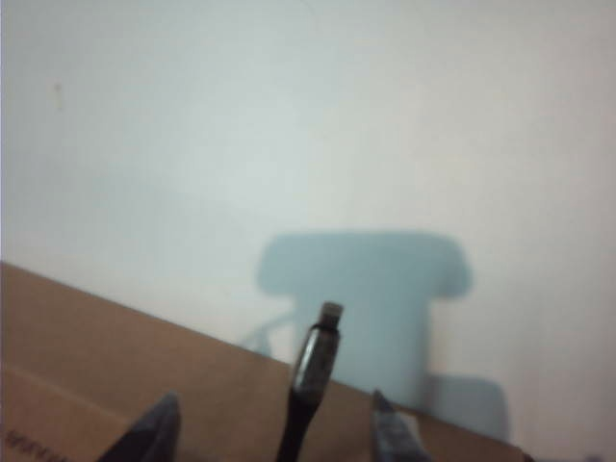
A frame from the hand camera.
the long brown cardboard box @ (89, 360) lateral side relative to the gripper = left
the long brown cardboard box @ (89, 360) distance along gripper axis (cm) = 5.3
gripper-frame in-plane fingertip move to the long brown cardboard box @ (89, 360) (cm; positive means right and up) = -7.4, -4.0
